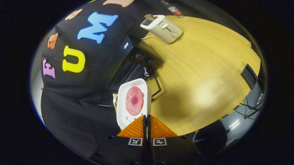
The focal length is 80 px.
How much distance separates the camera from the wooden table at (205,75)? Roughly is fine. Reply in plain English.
Depth: 211 mm.

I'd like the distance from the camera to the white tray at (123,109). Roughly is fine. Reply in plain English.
I'd estimate 216 mm.

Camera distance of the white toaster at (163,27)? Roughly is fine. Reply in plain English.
It's roughly 258 mm from the lens.

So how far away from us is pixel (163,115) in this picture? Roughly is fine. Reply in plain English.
Estimated at 316 mm.

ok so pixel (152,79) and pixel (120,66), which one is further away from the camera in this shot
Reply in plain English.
It's pixel (152,79).

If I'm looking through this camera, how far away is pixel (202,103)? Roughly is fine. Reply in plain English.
It's roughly 195 mm from the lens.

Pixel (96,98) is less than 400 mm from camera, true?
nope

